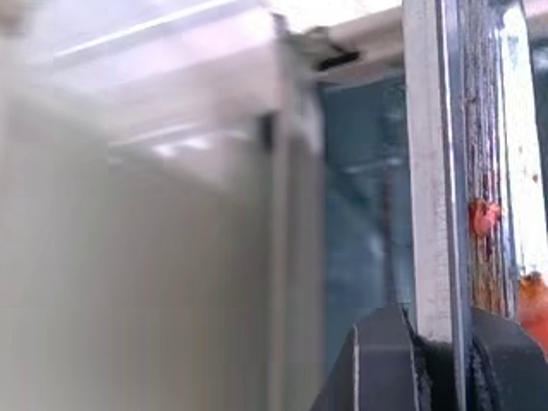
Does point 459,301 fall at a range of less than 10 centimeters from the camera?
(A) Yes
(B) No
(A)
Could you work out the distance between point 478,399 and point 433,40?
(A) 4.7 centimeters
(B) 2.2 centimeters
(A)
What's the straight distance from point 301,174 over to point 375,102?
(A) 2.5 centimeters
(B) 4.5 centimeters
(B)
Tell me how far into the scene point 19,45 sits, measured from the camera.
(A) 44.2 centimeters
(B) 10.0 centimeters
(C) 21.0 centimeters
(C)
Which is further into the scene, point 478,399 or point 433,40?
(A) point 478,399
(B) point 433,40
(B)
